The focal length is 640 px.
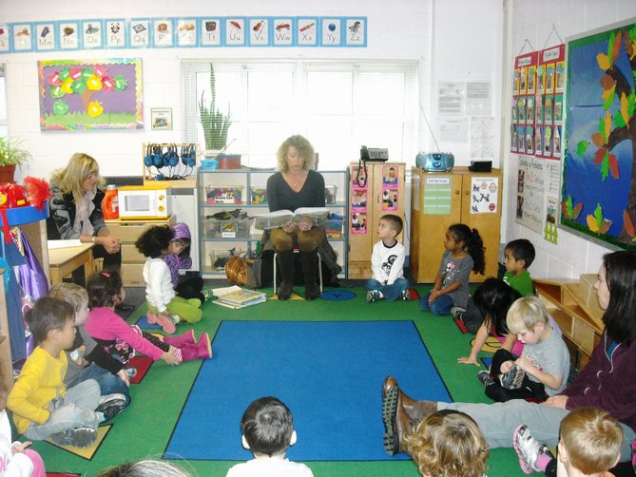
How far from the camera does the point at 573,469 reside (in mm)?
2124

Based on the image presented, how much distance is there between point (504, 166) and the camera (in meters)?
6.58

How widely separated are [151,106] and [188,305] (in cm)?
261

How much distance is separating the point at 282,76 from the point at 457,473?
544 centimetres

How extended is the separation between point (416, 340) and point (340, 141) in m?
2.91

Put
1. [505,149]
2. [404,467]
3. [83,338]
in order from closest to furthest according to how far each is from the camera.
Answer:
[404,467] → [83,338] → [505,149]

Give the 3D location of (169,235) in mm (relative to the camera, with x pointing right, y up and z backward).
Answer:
(-1143, 26, -4899)

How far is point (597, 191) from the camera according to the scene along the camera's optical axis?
427cm

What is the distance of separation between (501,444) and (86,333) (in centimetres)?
234

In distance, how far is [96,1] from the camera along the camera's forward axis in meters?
6.53

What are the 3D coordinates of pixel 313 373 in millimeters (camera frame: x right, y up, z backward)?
(-30, -864, -4055)

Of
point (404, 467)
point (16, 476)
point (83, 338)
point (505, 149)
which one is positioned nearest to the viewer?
point (16, 476)

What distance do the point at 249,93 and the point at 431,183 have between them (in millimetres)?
2189

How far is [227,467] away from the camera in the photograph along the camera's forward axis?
2987mm

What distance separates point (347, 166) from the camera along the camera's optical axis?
21.3 ft

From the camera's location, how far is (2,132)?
6858 mm

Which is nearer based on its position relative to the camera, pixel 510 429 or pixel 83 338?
pixel 510 429

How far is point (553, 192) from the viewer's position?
17.2ft

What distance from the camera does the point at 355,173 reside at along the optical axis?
629 centimetres

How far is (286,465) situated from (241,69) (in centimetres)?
531

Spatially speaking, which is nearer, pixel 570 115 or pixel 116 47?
pixel 570 115

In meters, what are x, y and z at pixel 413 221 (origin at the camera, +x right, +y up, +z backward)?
(0.98, 0.17, -6.55)
